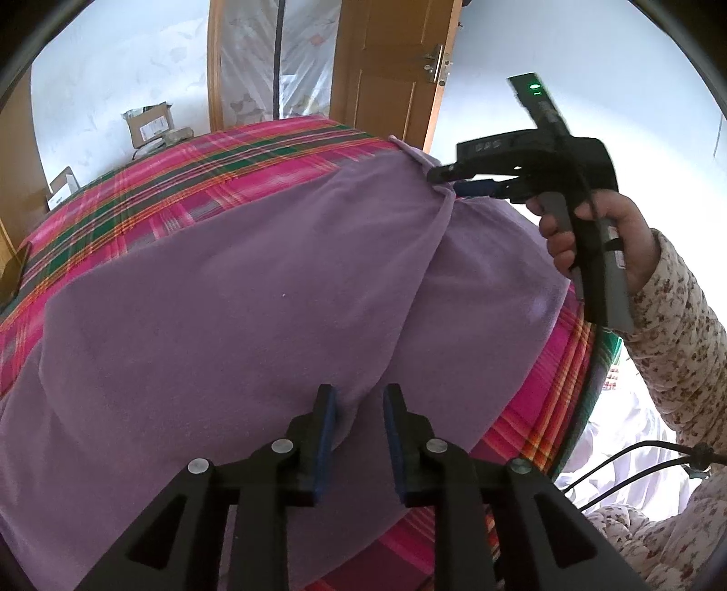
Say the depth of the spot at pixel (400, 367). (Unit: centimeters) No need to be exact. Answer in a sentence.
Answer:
The spot at pixel (400, 367) appears at a camera distance of 15 cm.
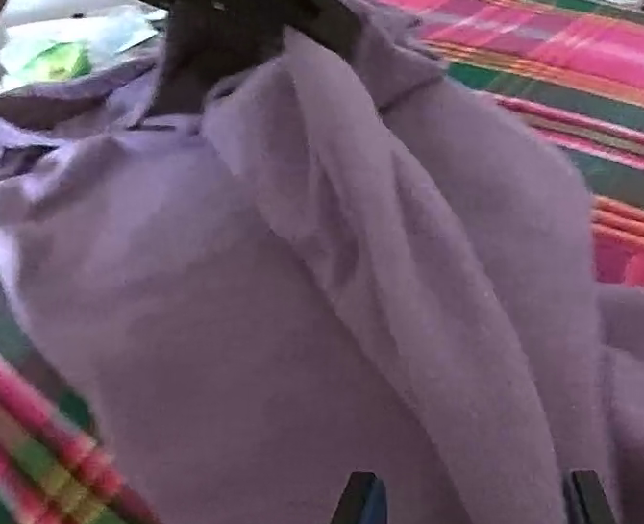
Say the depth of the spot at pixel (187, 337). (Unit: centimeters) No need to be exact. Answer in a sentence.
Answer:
The spot at pixel (187, 337) appears at a camera distance of 21 cm.
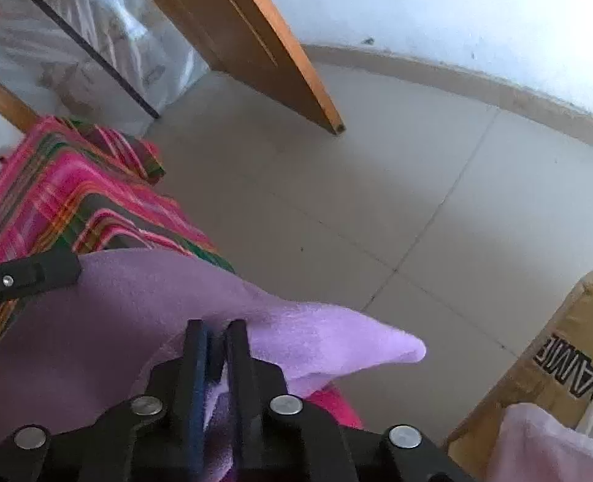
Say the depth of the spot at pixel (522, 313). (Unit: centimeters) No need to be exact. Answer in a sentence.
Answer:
The spot at pixel (522, 313) appears at a camera distance of 74 cm.
